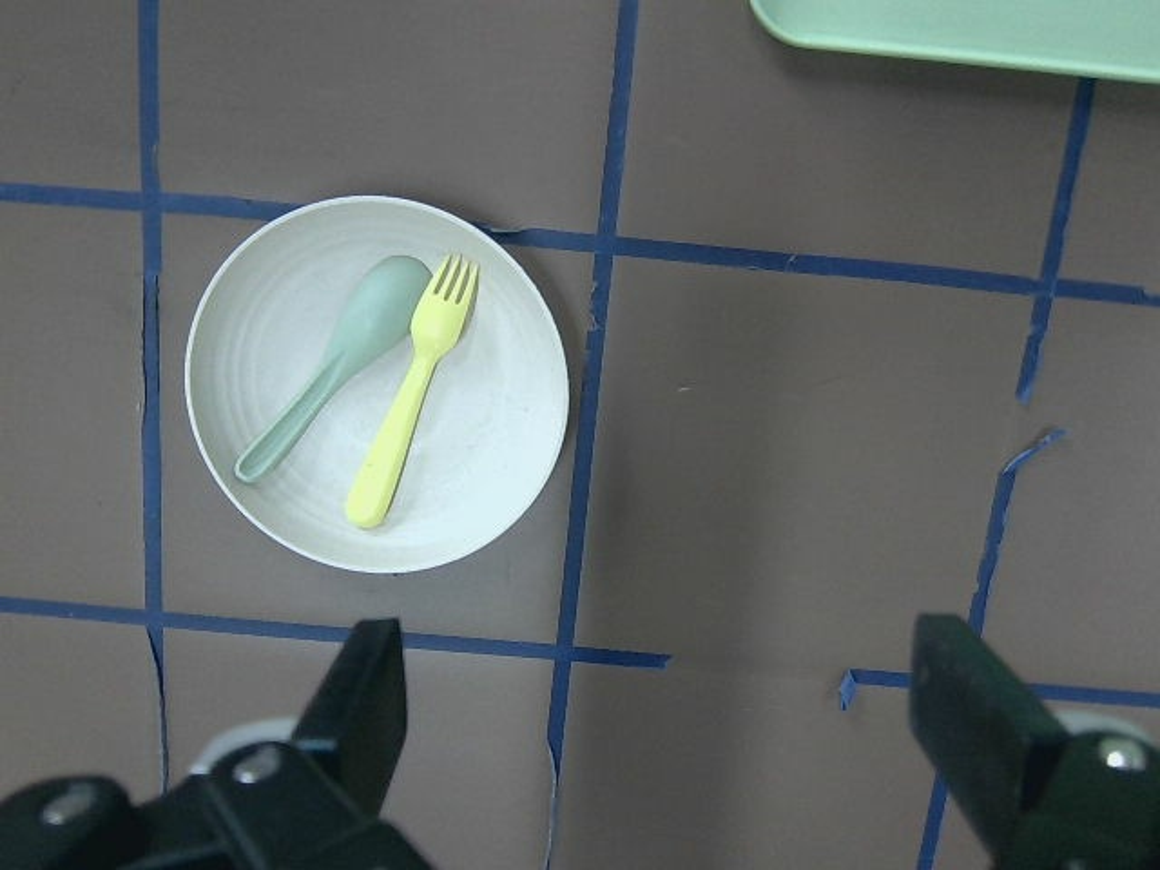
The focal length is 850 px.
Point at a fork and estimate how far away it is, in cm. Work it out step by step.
Pixel: (406, 415)
Edges: (361, 528), (463, 258)
Apparent span = √((463 − 361)² + (528 − 258)²) = 289 px
Physical span ≈ 15.6 cm
Distance = focal length × physical span ÷ apparent span = 850 × 15.6 ÷ 289 = 45.9 cm
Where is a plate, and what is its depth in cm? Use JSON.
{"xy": [490, 479], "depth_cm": 46.5}
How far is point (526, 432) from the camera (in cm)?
45.7
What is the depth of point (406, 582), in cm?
48.7
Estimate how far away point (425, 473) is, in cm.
47.1
